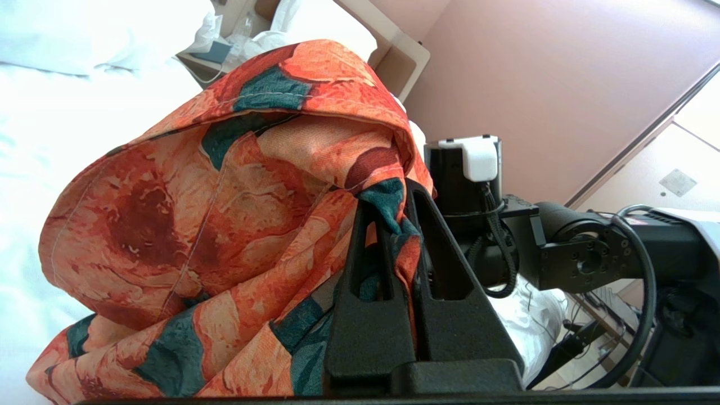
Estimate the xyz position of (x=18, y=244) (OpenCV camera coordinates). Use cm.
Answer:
(-39.7, 4.2, 41.9)

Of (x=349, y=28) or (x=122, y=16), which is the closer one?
(x=122, y=16)

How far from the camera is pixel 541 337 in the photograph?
123.2 centimetres

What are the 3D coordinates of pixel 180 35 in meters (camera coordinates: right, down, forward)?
(-0.472, -0.453, 0.945)

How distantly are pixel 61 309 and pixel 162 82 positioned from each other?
2.287 ft

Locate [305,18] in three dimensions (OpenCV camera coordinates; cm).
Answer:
(-25.8, -88.8, 168.9)

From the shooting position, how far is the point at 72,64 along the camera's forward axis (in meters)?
0.708

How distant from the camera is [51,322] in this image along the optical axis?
384 mm

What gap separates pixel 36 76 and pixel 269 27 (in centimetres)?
156.4

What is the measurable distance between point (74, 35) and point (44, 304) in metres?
0.561

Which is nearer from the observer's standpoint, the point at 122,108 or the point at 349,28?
the point at 122,108

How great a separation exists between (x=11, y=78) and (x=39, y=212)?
0.331 m

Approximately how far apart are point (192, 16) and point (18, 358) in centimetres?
91.6

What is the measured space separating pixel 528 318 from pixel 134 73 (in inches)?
53.69

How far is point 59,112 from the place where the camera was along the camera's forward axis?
0.620m

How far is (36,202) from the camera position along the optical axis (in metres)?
0.471

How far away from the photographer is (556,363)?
4.470 feet

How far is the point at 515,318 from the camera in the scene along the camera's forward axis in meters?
1.170

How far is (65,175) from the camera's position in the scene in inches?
20.81

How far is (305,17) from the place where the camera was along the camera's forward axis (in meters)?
1.689
